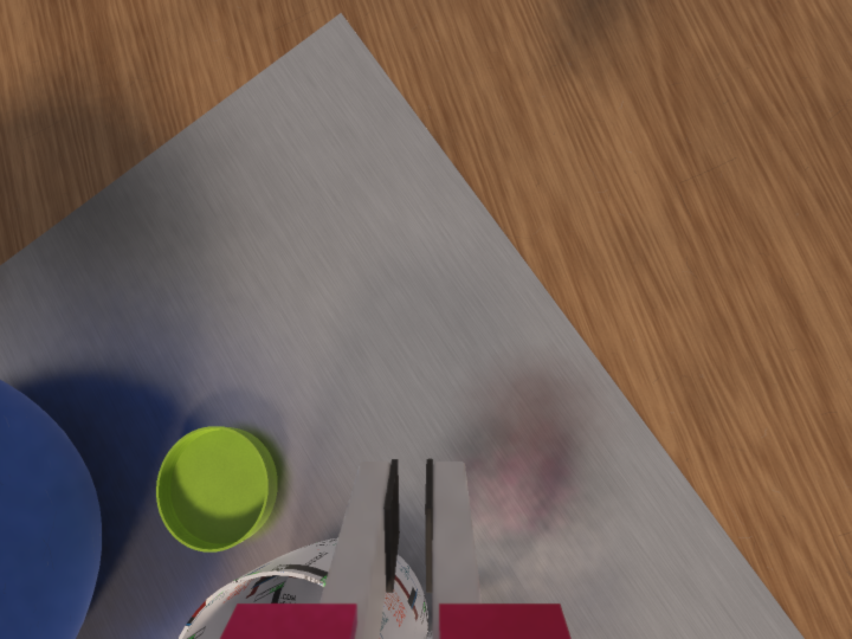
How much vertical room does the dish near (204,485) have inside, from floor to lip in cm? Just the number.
0.8
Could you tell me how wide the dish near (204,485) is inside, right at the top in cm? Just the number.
5.2
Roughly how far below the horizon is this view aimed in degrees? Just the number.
76
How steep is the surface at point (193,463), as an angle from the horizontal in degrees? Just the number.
0
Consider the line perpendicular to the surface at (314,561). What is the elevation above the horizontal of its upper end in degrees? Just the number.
1
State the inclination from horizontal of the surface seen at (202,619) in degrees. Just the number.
90
